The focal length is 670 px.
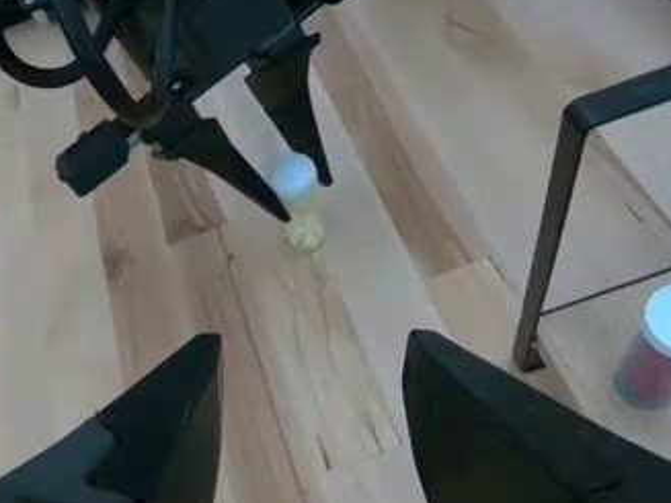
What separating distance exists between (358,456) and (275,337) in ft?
0.257

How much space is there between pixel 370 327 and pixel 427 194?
9.2cm

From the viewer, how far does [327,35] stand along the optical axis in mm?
487

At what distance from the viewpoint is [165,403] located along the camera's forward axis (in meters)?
0.077

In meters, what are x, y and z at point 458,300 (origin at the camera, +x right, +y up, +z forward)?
(0.064, -0.026, 0.364)

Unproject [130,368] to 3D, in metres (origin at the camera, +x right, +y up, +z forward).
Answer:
(-0.116, -0.066, 0.366)

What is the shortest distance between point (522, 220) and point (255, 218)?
0.507ft

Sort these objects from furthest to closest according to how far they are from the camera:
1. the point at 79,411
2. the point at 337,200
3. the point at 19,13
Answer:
1. the point at 19,13
2. the point at 337,200
3. the point at 79,411

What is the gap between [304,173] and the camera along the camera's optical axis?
345mm

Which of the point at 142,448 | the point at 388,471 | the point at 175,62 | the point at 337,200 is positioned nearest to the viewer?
the point at 142,448

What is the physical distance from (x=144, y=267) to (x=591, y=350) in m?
0.251

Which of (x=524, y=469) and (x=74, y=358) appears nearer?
(x=524, y=469)

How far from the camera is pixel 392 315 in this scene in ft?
1.196

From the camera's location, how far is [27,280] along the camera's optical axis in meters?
0.408

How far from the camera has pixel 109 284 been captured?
0.399 m

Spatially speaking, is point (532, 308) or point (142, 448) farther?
point (532, 308)

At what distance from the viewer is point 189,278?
15.51 inches

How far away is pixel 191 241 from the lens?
16.04 inches

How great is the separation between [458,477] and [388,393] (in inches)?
10.28

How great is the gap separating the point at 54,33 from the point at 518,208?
40.4 centimetres

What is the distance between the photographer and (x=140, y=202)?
1.411ft

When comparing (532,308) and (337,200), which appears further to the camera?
(337,200)

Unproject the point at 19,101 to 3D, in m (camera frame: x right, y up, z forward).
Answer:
(-0.250, 0.119, 0.500)
